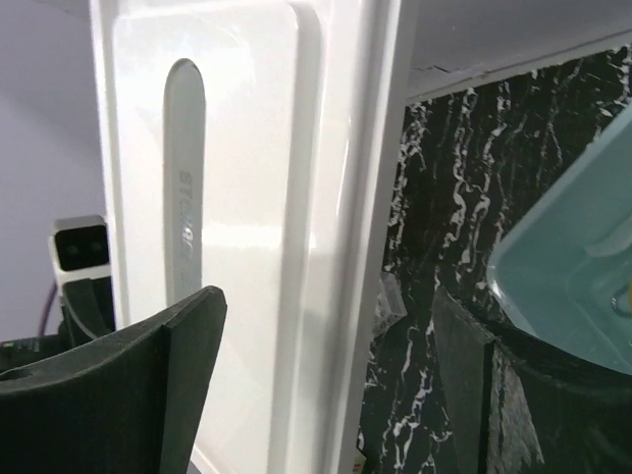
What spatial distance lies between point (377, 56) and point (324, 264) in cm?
7.2

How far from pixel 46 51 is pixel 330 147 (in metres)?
0.793

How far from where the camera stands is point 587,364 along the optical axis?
77mm

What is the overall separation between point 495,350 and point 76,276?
38.6 centimetres

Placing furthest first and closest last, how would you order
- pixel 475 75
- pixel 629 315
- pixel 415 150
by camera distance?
pixel 415 150 > pixel 475 75 > pixel 629 315

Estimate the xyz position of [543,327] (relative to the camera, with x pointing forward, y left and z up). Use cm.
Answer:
(35.3, -19.0, -7.6)

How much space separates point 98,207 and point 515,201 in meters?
0.684

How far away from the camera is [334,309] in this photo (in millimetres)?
160

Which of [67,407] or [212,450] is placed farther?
[212,450]

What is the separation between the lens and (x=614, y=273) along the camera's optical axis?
39.7 centimetres

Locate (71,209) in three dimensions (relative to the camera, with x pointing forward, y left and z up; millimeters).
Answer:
(782, 414, 47)

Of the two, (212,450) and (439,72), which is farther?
(439,72)

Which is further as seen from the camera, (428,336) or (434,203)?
(434,203)

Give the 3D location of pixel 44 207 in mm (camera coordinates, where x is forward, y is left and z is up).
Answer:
(762, 448, 49)

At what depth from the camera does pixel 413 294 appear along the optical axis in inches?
26.07

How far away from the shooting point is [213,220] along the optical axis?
21.0 cm

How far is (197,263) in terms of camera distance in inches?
8.82

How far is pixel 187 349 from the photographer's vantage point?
113mm

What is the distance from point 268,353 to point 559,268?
32.7 centimetres

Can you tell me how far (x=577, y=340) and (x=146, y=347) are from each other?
383 mm

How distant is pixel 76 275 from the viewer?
389 millimetres

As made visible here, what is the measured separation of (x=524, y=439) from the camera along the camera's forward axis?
68 mm

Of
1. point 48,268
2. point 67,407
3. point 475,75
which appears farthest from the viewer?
point 48,268
